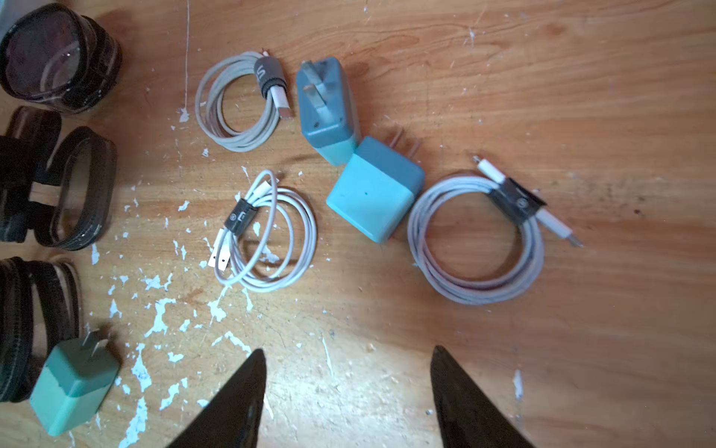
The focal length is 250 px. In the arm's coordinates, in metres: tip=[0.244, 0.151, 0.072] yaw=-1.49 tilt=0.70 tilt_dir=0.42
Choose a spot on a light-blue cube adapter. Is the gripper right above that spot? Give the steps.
Light-blue cube adapter: pixel (326, 103)
Spot straight below the gripper: (378, 327)
Error right in the picture ≈ -0.018 m
Error up in the picture ≈ 0.112 m
Picture right, in the arm's axes = (cos(yaw), sin(yaw)) = (cos(-1.49), sin(-1.49)) = (0.081, -0.997)
Picture up, in the arm's axes = (-sin(yaw), cos(yaw)) = (0.997, 0.081)
Move = error right * picture right + error up * picture up = -0.018 * (0.081, -0.997) + 0.112 * (0.997, 0.081) = (0.110, 0.027) m
Target = tip + move = (0.244, 0.151) + (0.110, 0.027) = (0.354, 0.178) m
Distance to move = sqrt(0.110^2 + 0.027^2) = 0.113 m
Lined up (within 0.02 m)? 0.113 >= 0.02, so no
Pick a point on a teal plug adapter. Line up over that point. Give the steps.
Teal plug adapter: pixel (381, 181)
Spot straight below the gripper: (378, 327)
Error right in the picture ≈ 0.007 m
Error up in the picture ≈ 0.077 m
Picture right, in the arm's axes = (cos(yaw), sin(yaw)) = (cos(-1.49), sin(-1.49)) = (0.081, -0.997)
Picture up, in the arm's axes = (-sin(yaw), cos(yaw)) = (0.997, 0.081)
Move = error right * picture right + error up * picture up = 0.007 * (0.081, -0.997) + 0.077 * (0.997, 0.081) = (0.077, -0.001) m
Target = tip + move = (0.244, 0.151) + (0.077, -0.001) = (0.321, 0.150) m
Distance to move = sqrt(0.077^2 + (-0.001)^2) = 0.077 m
Lined up already (within 0.02 m)? 0.077 >= 0.02, so no
